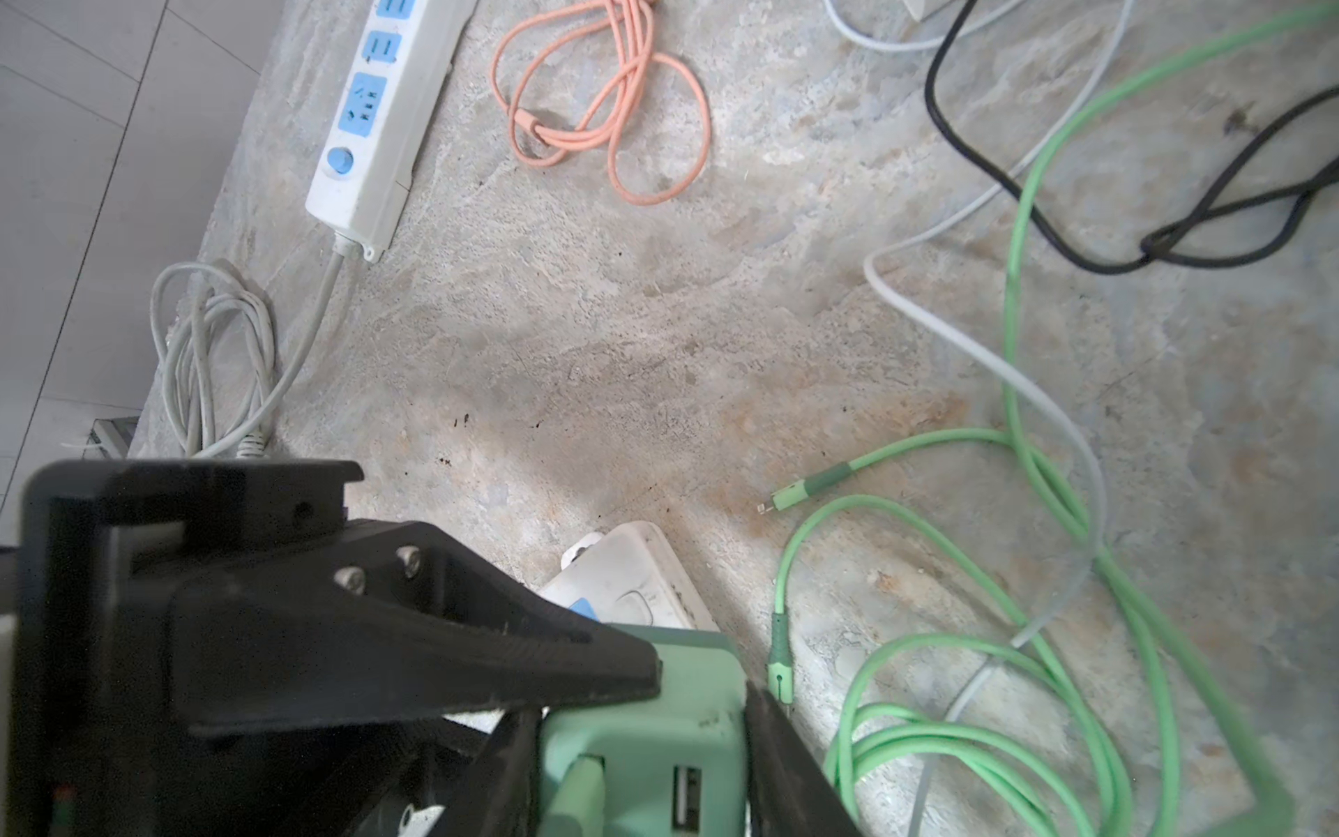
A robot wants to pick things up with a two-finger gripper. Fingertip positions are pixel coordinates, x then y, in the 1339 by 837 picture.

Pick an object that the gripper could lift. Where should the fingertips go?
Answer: [[902, 377], [959, 279]]

